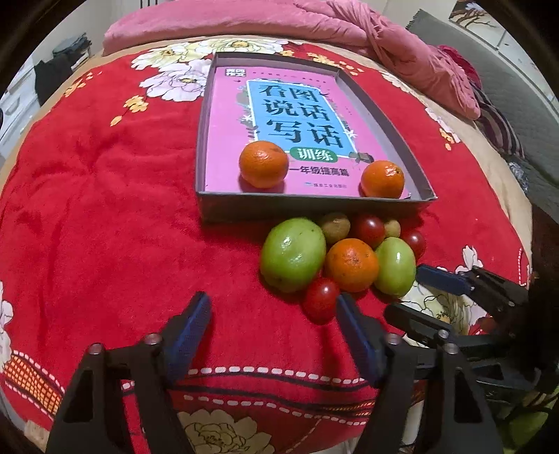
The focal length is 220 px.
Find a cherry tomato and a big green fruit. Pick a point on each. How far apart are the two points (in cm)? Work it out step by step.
Cherry tomato: at (319, 305), depth ≈ 13.9 cm
Big green fruit: at (293, 249), depth ≈ 13.4 cm
Gap across the image ≈ 4.2 cm
Depth gap = 13.9 - 13.4 = 0.5 cm
Distance = √(gap across the image² + depth gap²) = √(4.2² + 0.5²) = 4.2 cm
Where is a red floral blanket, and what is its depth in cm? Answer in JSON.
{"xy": [107, 249], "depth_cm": 12.7}
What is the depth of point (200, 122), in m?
0.156
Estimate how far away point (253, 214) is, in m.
0.157
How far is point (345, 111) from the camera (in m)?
0.263
